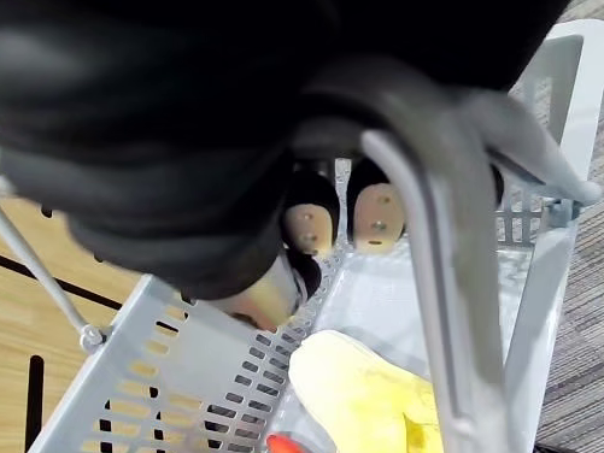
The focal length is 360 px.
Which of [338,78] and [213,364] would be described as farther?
[213,364]

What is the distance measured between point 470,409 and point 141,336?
22.3 cm

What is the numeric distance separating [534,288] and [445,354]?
0.088 meters

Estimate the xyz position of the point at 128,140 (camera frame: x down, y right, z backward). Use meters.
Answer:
(-0.012, -0.024, -0.052)

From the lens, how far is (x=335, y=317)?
0.362 metres

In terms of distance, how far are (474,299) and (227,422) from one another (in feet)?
0.978

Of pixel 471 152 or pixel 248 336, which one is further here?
pixel 248 336

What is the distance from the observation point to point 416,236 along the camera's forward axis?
0.062 metres

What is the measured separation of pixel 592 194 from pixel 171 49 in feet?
0.456

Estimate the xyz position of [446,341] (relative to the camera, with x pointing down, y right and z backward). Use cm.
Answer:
(2.1, 2.7, -6.5)

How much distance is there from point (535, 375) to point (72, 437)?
0.791 ft

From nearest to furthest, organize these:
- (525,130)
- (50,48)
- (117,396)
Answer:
(50,48)
(525,130)
(117,396)

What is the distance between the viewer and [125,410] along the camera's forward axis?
0.233m

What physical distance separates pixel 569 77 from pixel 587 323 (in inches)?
20.31

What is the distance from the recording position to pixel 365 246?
98 millimetres

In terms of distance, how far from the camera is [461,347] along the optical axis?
6.5 centimetres

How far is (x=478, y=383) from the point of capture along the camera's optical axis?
6.7 cm

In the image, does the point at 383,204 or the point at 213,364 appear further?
the point at 213,364

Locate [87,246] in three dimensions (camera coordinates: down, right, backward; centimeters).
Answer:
(0.4, -4.1, -7.0)

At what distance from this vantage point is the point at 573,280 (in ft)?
1.918

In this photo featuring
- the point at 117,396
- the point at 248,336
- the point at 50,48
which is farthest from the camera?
the point at 248,336

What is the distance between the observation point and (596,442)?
1.514ft

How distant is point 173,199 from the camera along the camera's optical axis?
57 millimetres
